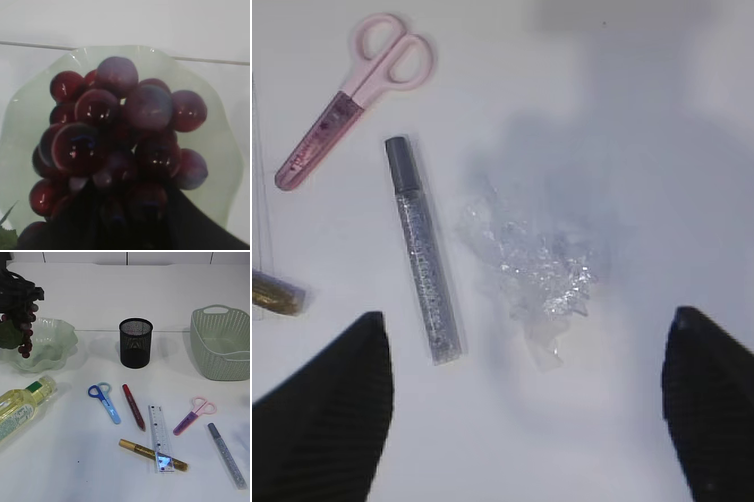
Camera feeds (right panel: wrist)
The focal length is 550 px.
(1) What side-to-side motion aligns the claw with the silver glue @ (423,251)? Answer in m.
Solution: 0.05 metres to the left or so.
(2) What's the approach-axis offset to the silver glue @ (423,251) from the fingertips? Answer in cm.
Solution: Close to 18 centimetres.
